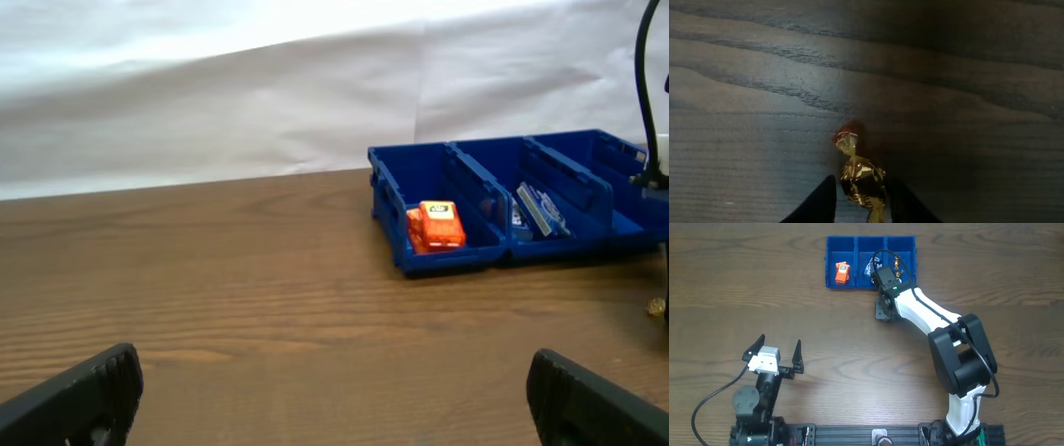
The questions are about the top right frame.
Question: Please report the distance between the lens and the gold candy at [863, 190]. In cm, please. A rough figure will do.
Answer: 9 cm

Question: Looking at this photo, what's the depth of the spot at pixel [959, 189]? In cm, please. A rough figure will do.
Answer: 11 cm

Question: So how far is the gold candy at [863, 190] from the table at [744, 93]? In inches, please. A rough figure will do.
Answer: 3 in

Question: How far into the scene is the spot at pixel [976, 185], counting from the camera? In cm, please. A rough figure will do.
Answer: 11 cm

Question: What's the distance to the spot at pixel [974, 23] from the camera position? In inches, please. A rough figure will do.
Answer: 4 in

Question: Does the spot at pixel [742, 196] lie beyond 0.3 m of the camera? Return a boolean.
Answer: false

